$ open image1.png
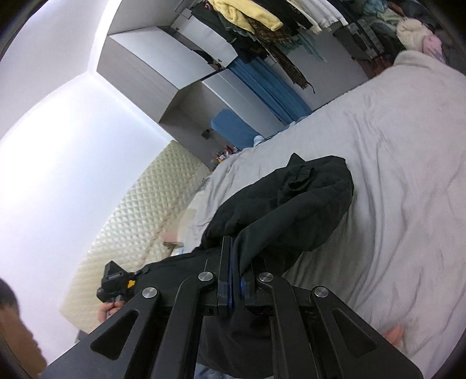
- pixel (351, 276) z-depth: 25.6 cm.
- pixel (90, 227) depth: 100.1 cm.
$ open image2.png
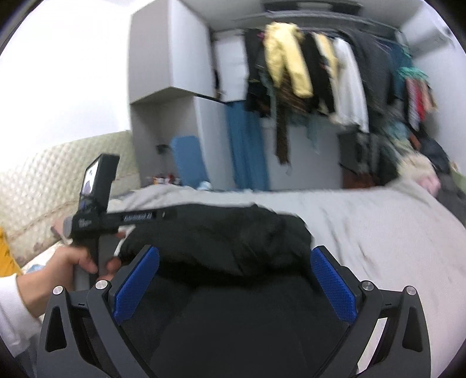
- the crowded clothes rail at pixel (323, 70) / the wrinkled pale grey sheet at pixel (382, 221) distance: 101.0 cm.
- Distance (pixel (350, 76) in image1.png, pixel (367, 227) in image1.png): 231.3 cm.
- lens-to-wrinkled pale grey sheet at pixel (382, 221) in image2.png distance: 47.5 cm.
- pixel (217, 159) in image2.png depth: 184.9 cm.
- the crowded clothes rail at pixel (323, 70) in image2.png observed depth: 91.5 cm.
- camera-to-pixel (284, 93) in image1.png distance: 193.5 cm.
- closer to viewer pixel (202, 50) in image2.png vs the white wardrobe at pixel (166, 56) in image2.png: The white wardrobe at pixel (166, 56) in image2.png.
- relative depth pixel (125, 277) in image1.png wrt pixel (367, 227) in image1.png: 6.4 cm.
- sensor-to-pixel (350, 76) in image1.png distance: 149.5 cm.
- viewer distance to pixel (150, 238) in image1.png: 117.5 cm.
